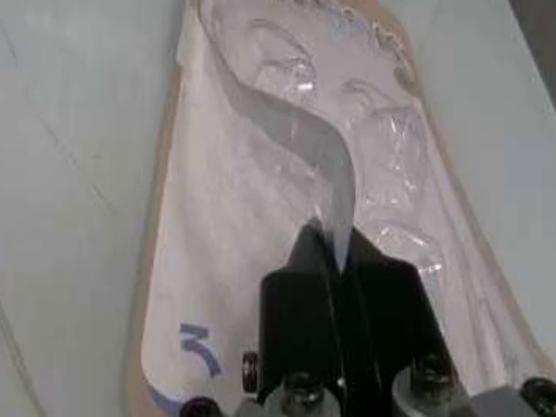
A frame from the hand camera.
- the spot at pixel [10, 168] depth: 123 mm
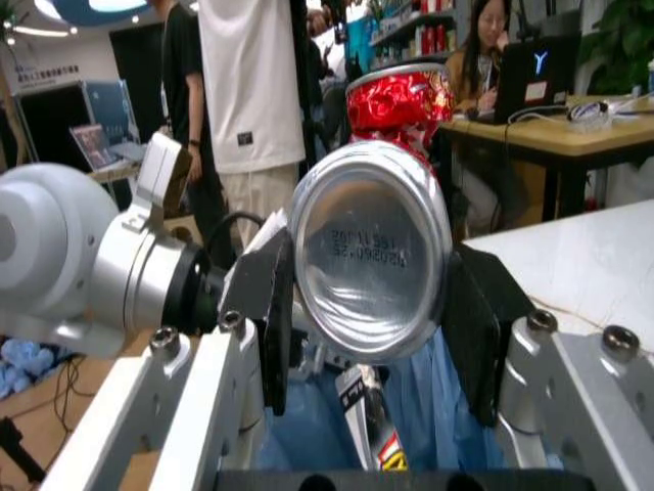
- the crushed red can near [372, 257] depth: 125 mm
